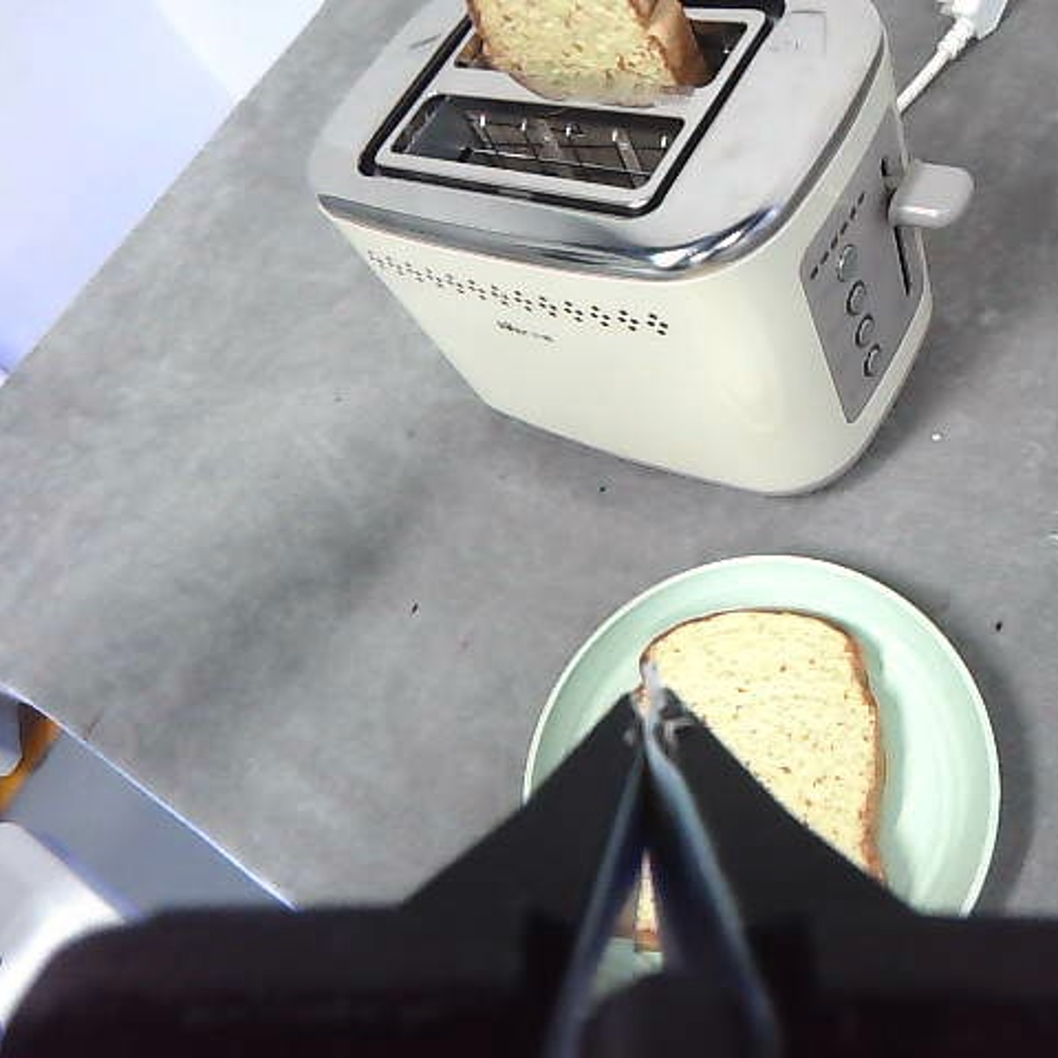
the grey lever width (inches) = 1.1
